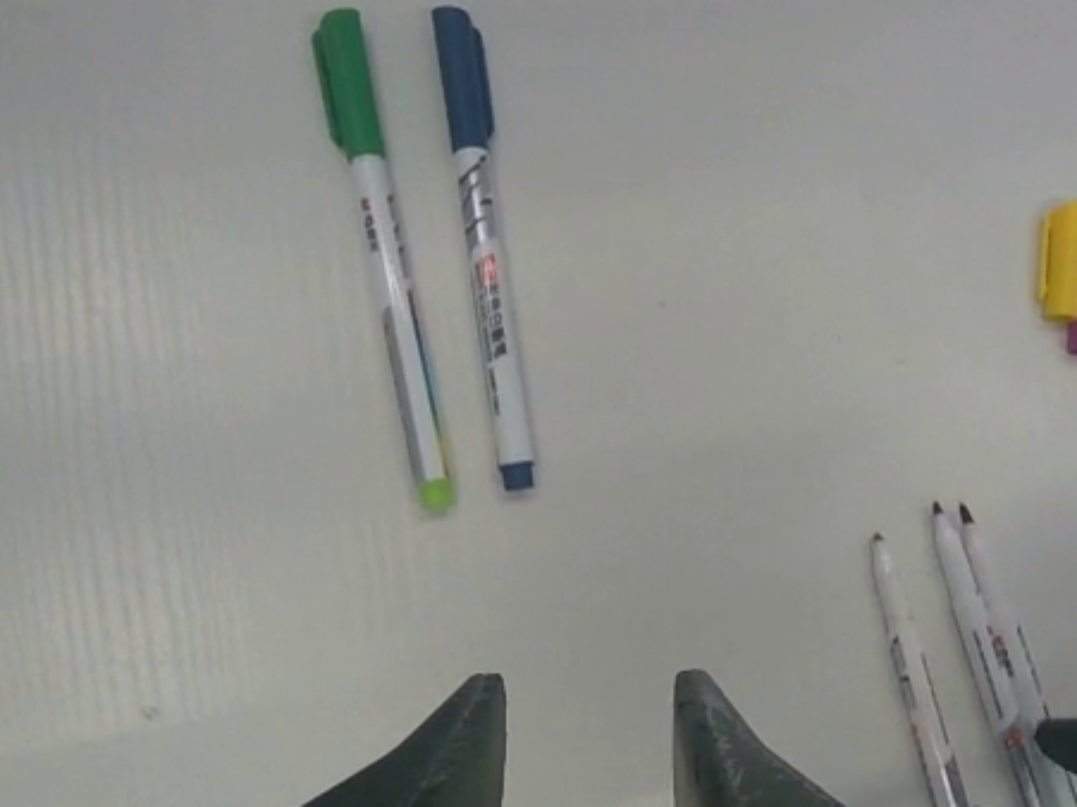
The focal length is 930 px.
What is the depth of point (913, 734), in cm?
30.6
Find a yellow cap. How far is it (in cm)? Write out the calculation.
Pixel: (1061, 263)
Edge pixels: (1055, 318), (1066, 204)
Size in the image = sqrt((1066 - 1055)^2 + (318 - 204)^2) = 115 px
True size: about 4.0 cm
Distance = focal length * true size / size in the image = 930 * 4.0 / 115 = 32.3 cm
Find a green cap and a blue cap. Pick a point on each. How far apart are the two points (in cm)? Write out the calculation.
Green cap: pixel (337, 41), depth: about 25.7 cm
Blue cap: pixel (462, 46), depth: about 26.5 cm
Difference across the image: about 3.3 cm
Depth difference = 26.5 - 25.7 = 0.8 cm
Distance = sqrt(difference across the image^2 + depth difference^2) = sqrt(3.3^2 + 0.8^2) = 3.4 cm
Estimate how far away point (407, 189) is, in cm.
27.0
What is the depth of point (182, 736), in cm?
24.8
